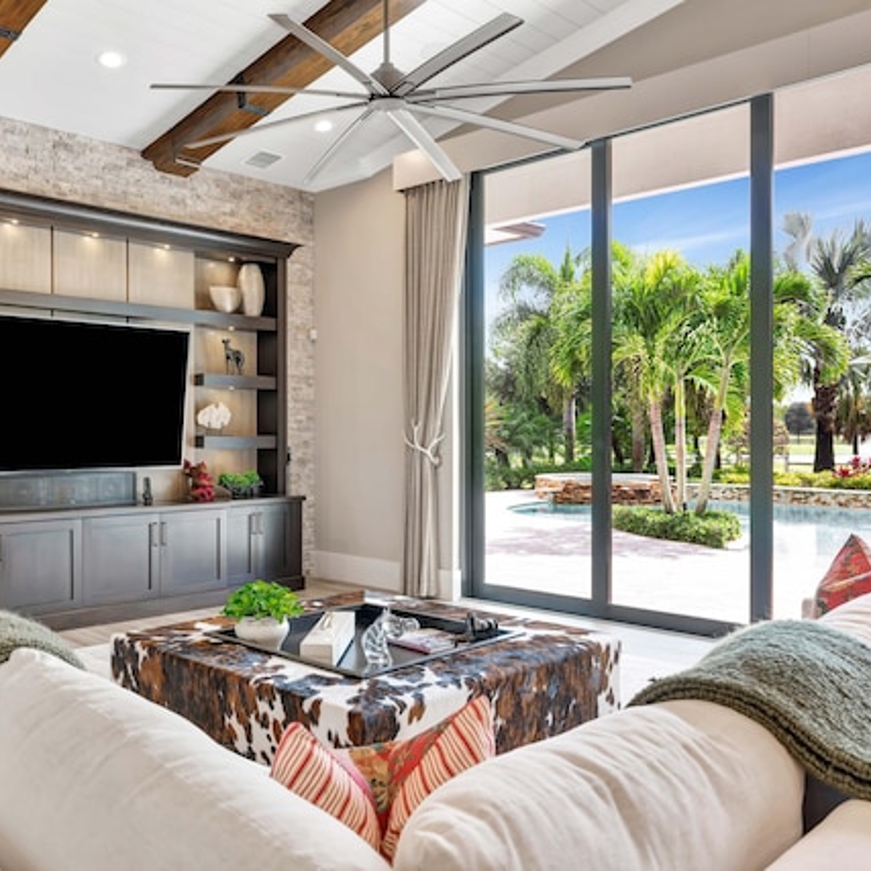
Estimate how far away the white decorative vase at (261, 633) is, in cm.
314.3
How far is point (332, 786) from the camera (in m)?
1.07
